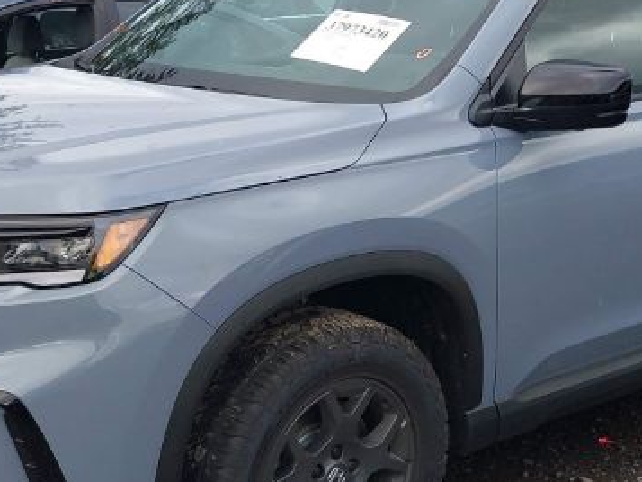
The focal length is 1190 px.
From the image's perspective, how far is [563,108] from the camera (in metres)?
3.11

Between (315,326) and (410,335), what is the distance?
0.47 meters

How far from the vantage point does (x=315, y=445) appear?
2.91 meters

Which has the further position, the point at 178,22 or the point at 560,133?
the point at 178,22

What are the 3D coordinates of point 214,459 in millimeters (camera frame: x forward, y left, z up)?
(2687, 241, -497)

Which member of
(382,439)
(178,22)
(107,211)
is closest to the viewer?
(107,211)

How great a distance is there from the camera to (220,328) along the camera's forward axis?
104 inches

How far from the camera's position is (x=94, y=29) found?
6.08m

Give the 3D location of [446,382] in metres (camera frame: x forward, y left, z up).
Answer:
(3.26, -0.35, -0.39)

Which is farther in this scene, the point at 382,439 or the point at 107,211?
the point at 382,439

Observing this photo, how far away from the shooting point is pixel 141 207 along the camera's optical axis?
2.54 m

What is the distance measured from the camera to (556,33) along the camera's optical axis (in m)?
3.44

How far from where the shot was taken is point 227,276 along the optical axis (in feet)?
8.62

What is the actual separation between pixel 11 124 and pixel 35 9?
10.0 ft

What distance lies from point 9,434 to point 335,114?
1.15 metres

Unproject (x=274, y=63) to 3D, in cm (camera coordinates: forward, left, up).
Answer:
(346, 13, 51)

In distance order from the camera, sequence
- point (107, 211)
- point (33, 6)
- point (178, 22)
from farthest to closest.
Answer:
point (33, 6)
point (178, 22)
point (107, 211)

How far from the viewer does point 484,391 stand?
129 inches

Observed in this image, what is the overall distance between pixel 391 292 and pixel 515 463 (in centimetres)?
128

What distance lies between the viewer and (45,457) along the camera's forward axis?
2459mm

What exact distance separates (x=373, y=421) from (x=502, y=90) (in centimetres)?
96

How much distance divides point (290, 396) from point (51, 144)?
31.7 inches
